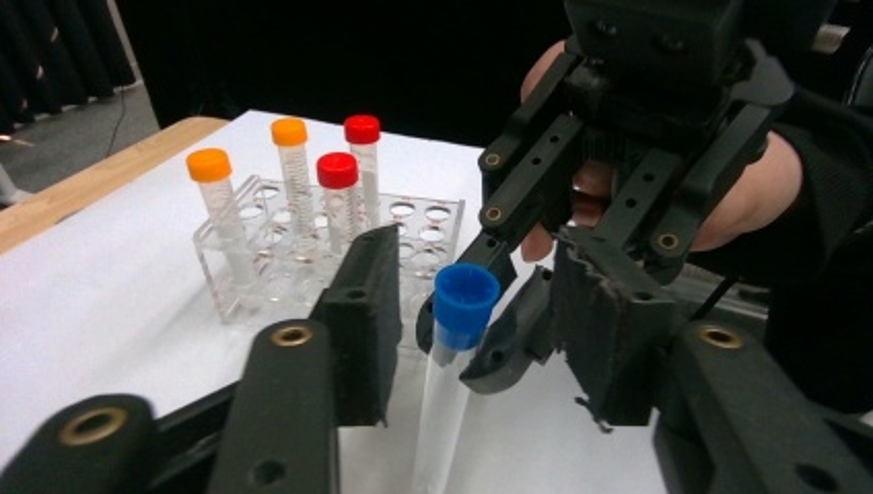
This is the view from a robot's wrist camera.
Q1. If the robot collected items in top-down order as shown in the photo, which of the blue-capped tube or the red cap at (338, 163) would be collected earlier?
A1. the red cap

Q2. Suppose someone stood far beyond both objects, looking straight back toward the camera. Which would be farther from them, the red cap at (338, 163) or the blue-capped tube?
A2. the blue-capped tube

